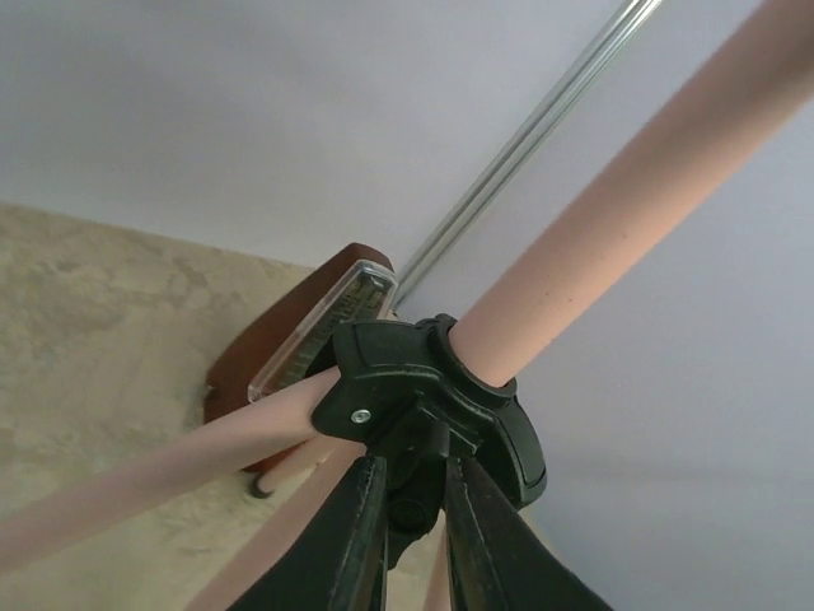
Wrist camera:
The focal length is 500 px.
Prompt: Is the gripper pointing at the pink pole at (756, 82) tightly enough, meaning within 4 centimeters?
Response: no

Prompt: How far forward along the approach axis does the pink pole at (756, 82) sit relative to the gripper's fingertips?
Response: 1.9 centimeters

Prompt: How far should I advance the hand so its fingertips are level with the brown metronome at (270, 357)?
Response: 25.4 centimeters

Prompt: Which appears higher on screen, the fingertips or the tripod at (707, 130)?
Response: the tripod at (707, 130)

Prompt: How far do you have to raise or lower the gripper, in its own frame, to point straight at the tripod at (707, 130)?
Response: up 6.2 centimeters

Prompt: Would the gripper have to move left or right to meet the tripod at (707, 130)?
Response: right

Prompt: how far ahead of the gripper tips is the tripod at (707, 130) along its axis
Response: 1.9 centimeters

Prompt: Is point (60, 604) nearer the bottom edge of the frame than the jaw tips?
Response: yes

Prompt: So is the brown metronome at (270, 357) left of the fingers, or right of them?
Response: left

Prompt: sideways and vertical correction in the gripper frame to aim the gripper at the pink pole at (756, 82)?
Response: right 5.6 centimeters, up 7.0 centimeters

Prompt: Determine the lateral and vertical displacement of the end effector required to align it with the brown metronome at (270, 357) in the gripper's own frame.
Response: left 10.9 centimeters, down 12.6 centimeters

